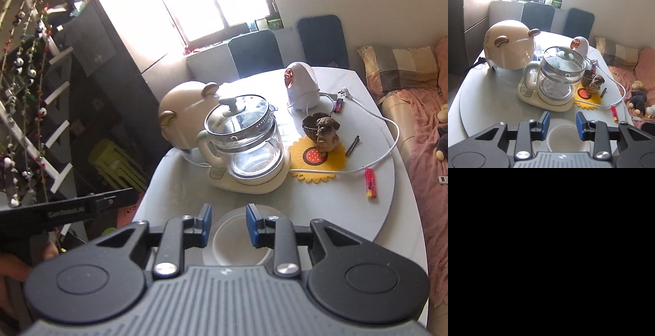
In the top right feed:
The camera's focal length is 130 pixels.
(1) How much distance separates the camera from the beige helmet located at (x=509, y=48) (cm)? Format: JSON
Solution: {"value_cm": 48.4}
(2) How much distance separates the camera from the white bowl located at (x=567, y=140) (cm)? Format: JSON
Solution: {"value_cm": 42.6}
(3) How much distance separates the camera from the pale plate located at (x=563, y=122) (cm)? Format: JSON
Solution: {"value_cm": 45.2}
